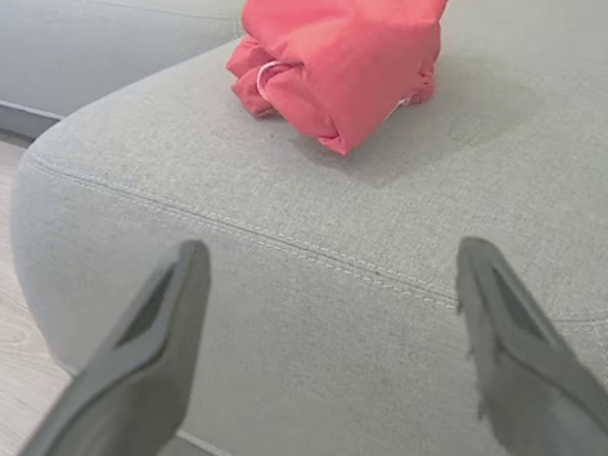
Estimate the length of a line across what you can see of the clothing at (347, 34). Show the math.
True size ~ 14.5 cm
Edges: (247, 2), (434, 62)
Size in pixels = sqrt((434 - 247)**2 + (62 - 2)**2) = 196 px
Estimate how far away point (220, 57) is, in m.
0.657
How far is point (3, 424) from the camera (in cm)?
69.6
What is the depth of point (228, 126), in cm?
50.1
